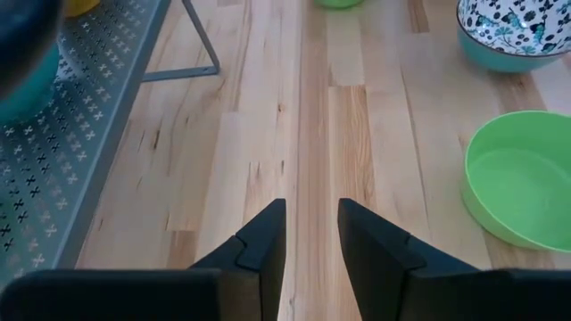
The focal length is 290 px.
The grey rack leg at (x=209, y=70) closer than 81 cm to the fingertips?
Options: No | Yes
Yes
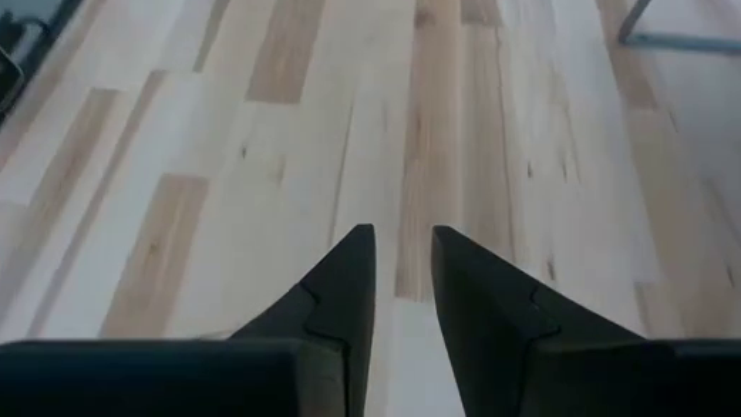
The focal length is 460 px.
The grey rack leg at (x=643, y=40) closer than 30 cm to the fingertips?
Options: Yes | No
No
